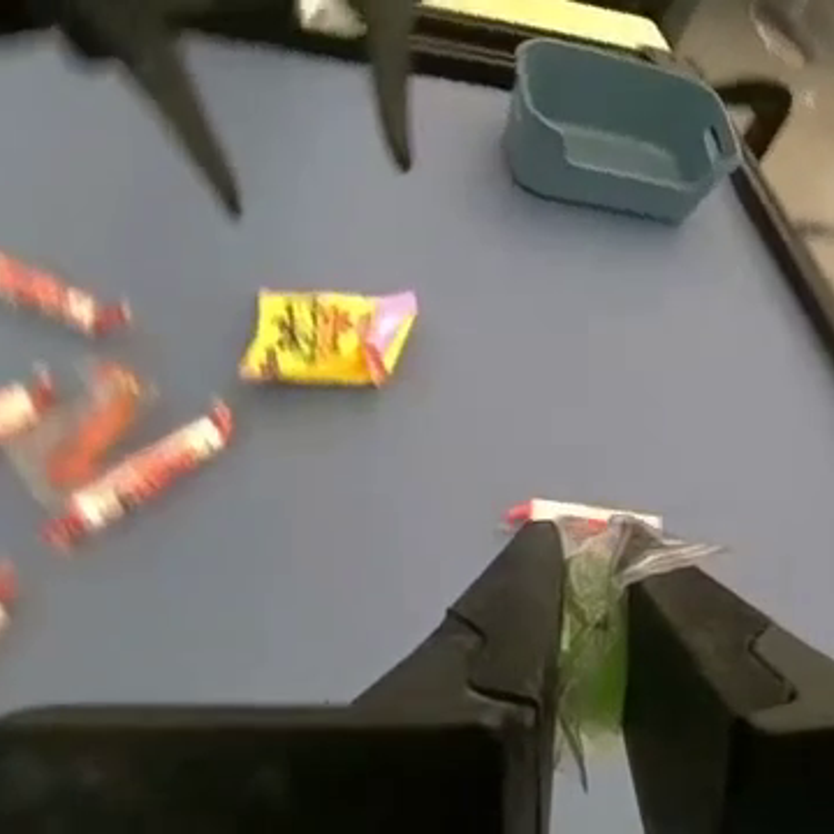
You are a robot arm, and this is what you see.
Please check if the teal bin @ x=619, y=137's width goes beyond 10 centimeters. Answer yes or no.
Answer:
Yes
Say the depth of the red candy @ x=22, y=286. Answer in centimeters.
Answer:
I'd estimate 33.2 centimeters.
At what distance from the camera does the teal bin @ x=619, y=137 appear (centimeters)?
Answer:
That's 56.4 centimeters.
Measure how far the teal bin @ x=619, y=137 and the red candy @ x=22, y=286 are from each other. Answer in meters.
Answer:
Estimated: 0.407 meters.
